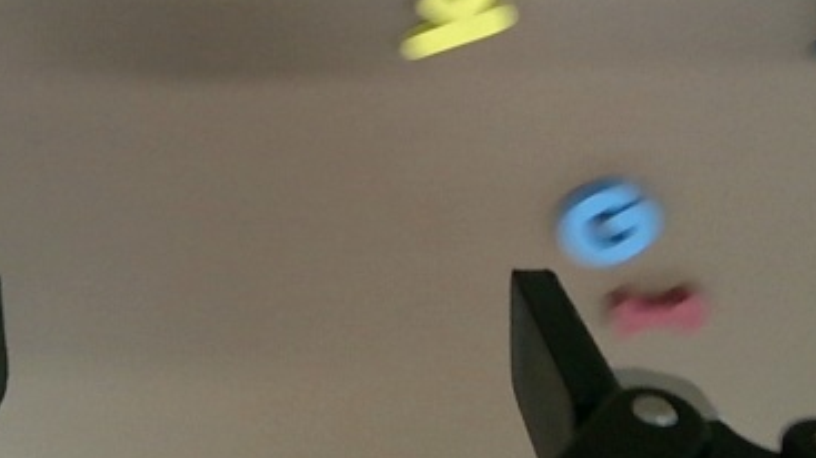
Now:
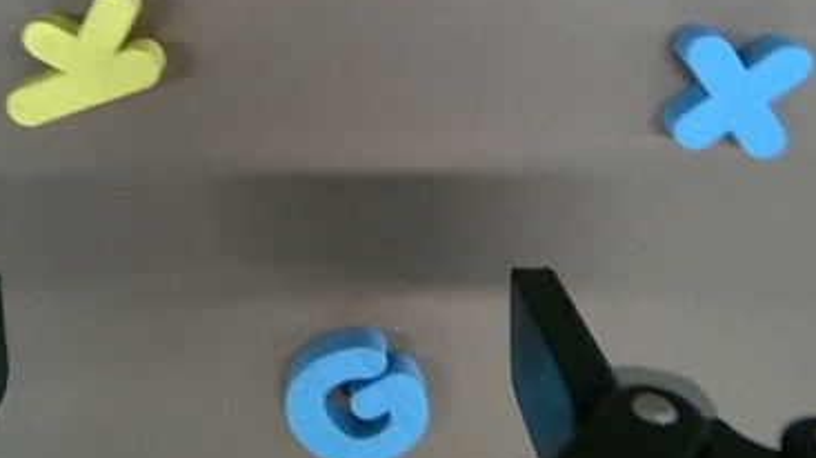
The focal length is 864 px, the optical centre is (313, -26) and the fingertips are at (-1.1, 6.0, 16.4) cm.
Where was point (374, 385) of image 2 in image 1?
[622, 212]
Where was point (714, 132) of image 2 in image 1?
out of view
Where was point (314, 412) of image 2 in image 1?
[574, 234]
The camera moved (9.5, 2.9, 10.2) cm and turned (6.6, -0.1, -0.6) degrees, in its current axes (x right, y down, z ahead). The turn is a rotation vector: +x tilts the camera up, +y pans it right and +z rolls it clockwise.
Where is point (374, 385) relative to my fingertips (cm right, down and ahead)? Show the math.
Match in image 1: (622, 212)
Lens distortion: small
Corrected for the turn = (622, 212) rotated by (-6.6, 0.1, 0.6) degrees = (633, 327)
Shift in x = 633 - 374 = 259 px
Pixels from centre = 633 - 313 = 320 px
Depth = (focal length * move right - pixels from centre * move ahead) / shift = (864 * 9.5 - 320 * 10.2) / 259 = (8208 - 3264) / 259 = 4944 / 259 = 19.1 cm
Right of the camera = (x - centre x) * depth / focal length = (374 - 313) * 19.1 / 864 = 1.3 cm
Down from the camera = (y - centre y) * depth / focal length = (385 - (-26)) * 19.1 / 864 = 9.1 cm
From the fingertips = (right, down, depth) - fingertips = (1.3, 9.1, 19.1) - (-1.1, 6.0, 16.4) = (2.4, 3.1, 2.7) cm
Between the fingers? no
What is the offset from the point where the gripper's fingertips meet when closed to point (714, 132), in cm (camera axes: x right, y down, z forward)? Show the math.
Match in image 1: out of view, so can't triangulate
Depth ~ 17.1 cm
Right of the camera = (x - centre x) * depth / focal length = (714 - 313) * 17.1 / 864 = 7.9 cm
Down from the camera = (y - centre y) * depth / focal length = (132 - (-26)) * 17.1 / 864 = 3.1 cm
From the fingertips = (right, down, depth) - fingertips = (7.9, 3.1, 17.1) - (-1.1, 6.0, 16.4) = (9.0, -2.9, 0.7) cm
Between the fingers? no
